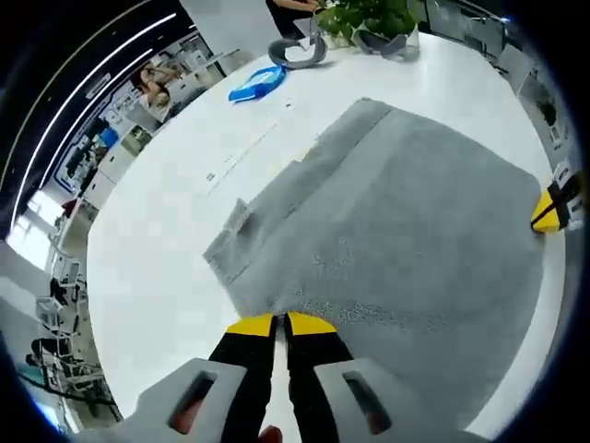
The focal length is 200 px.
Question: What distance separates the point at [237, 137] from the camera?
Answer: 33.0cm

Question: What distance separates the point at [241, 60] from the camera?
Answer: 222.7cm

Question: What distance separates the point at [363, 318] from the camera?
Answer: 13.5cm

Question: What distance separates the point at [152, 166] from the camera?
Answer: 44.4cm

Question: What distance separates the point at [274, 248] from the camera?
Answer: 19.4cm

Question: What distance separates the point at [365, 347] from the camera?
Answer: 12.3cm

